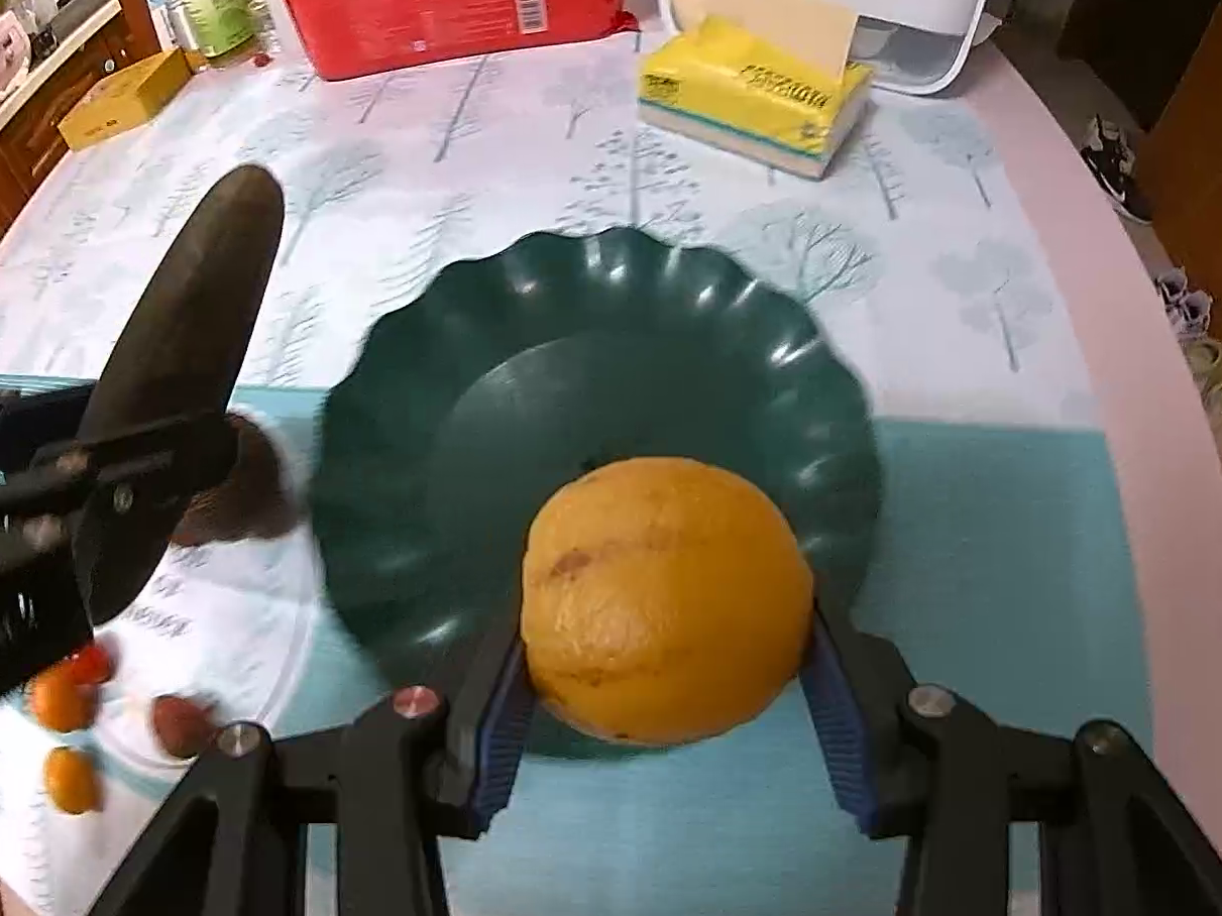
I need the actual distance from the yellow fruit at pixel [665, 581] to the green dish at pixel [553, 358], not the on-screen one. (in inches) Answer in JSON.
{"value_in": 8.2}

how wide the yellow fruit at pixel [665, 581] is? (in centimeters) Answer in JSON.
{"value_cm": 4.7}

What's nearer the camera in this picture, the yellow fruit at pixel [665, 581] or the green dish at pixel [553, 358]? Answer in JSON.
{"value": "yellow fruit"}

